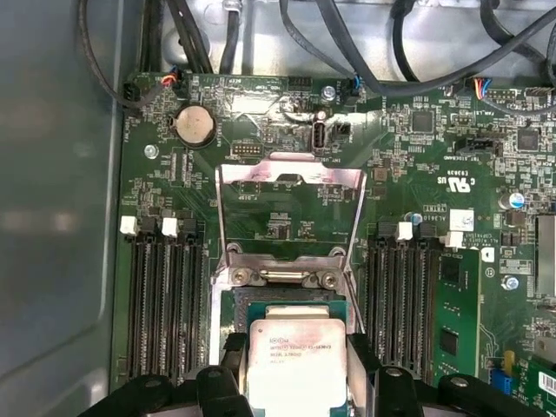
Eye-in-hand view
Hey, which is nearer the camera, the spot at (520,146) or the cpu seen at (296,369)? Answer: Pretty sure it's the cpu seen at (296,369).
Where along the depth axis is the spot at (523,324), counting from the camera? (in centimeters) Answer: It's 18.2 cm away.
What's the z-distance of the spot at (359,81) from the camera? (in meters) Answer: The depth is 0.166 m.
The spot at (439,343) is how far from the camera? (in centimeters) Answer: Roughly 17.1 cm from the viewpoint.
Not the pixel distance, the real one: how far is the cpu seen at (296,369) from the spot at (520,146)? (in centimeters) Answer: They're about 16.6 cm apart.
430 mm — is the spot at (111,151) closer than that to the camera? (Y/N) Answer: Y
